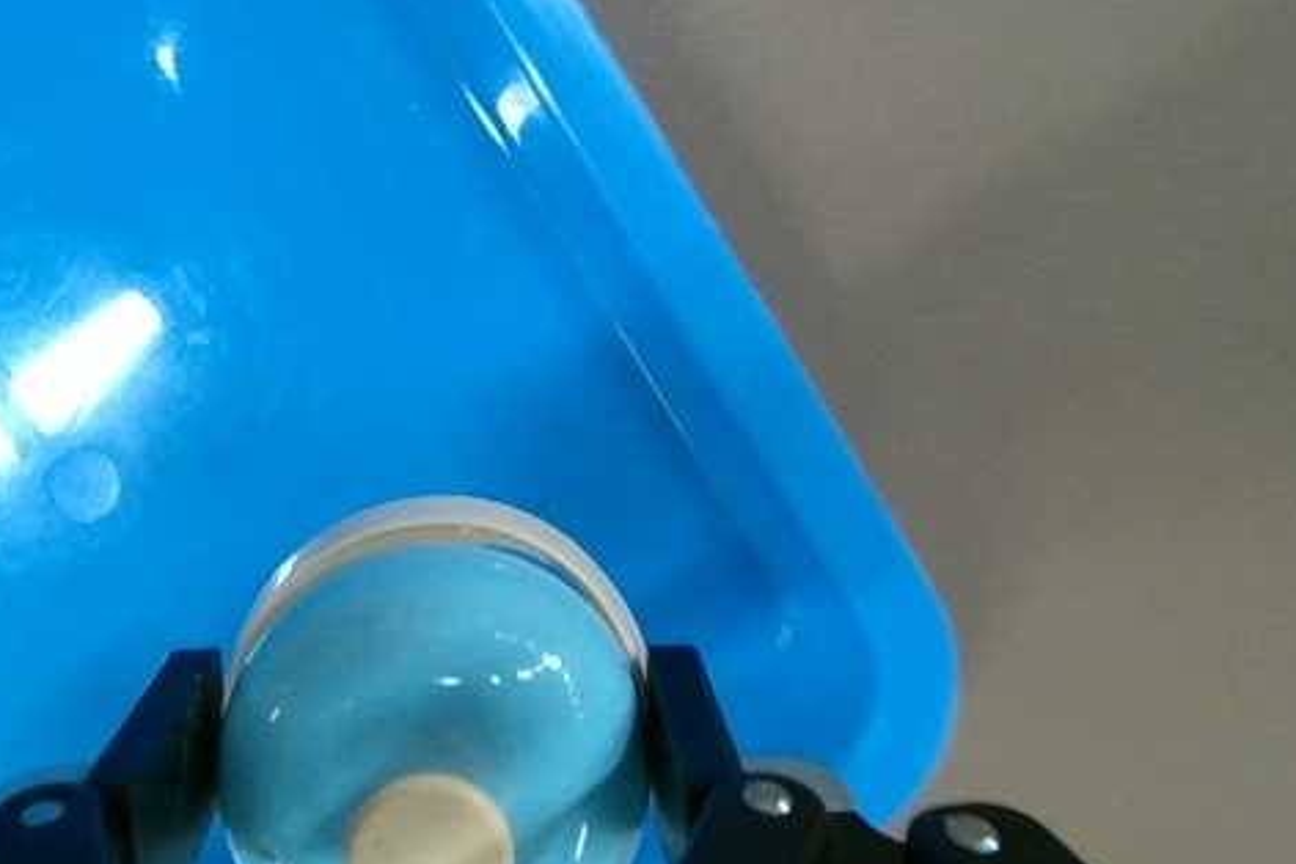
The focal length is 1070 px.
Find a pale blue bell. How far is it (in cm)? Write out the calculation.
Position in the image: (433, 714)
Opposite edges: (224, 727), (645, 727)
Span in pixels = 645 - 224 = 421 px
True span ≈ 5.3 cm
Depth = focal length × true span / span in pixels = 1070 × 5.3 / 421 = 13.5 cm
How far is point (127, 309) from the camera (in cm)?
22.1
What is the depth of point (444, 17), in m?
0.20
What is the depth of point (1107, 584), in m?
0.22
